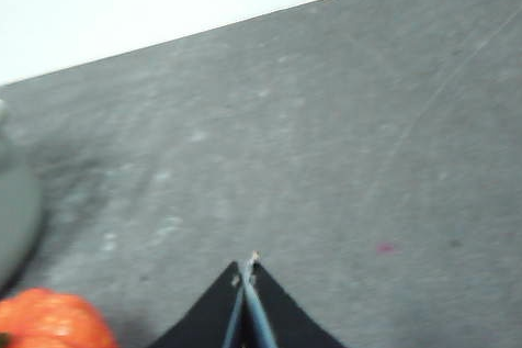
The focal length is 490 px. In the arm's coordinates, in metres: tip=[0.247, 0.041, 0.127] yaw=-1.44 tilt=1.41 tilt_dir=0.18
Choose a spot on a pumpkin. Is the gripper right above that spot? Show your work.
Pumpkin: at (31, 343)
Spot straight below the gripper: below the picture
Error right in the picture ≈ -0.124 m
Error up in the picture ≈ 0.062 m
Picture right, in the arm's axes = (cos(yaw), sin(yaw)) = (cos(-1.44), sin(-1.44)) = (0.130, -0.991)
Picture up, in the arm's axes = (-sin(yaw), cos(yaw)) = (0.991, 0.130)
Move = error right × picture right + error up × picture up = -0.124 × (0.130, -0.991) + 0.062 × (0.991, 0.130) = (0.045, 0.131) m
Target = tip + move = (0.247, 0.041) + (0.045, 0.131) = (0.292, 0.172) m
Distance to move = √(0.045² + 0.131²) = 0.139 m
Lined up (within 0.02 m)? 0.139 ≥ 0.02, so no
